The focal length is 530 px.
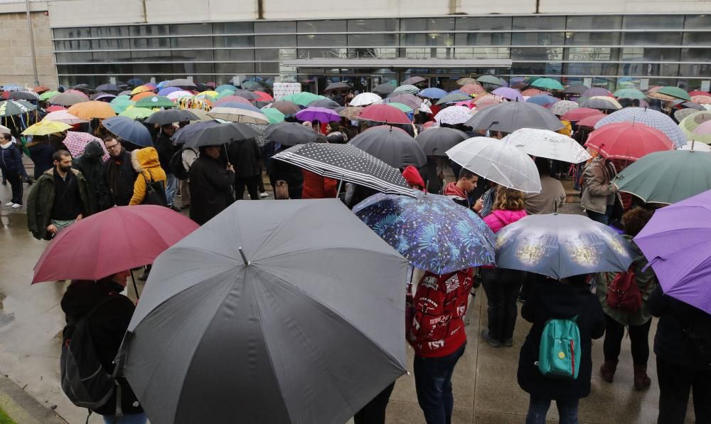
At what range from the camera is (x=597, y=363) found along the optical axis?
16.8 feet

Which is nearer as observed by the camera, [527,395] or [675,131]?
[527,395]

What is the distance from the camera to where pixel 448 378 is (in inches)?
142

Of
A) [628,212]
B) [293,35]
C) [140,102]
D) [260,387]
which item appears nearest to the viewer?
[260,387]

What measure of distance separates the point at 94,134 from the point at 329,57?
1873 centimetres

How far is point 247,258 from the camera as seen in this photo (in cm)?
222

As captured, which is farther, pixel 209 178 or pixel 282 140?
pixel 282 140

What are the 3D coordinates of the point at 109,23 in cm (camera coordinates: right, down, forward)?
(-1435, -1103, 3084)

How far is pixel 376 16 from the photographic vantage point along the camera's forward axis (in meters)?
27.1

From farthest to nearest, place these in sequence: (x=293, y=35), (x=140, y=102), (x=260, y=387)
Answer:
(x=293, y=35) > (x=140, y=102) > (x=260, y=387)

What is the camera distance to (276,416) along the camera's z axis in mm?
1919

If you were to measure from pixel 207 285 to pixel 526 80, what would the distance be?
77.4ft

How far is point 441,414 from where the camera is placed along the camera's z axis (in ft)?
11.6

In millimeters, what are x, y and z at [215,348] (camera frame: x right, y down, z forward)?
(-527, 514, 1981)

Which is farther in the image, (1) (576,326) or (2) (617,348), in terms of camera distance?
(2) (617,348)

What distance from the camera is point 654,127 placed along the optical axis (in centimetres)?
656

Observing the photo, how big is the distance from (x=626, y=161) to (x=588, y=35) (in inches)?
859

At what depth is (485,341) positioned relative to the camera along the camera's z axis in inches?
218

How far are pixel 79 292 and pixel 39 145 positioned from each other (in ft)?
25.0

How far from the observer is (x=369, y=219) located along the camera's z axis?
11.4ft

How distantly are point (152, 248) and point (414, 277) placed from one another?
2461mm

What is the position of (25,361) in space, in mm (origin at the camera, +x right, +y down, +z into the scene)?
(-3245, 1470, 5188)

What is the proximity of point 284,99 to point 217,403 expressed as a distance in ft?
45.9
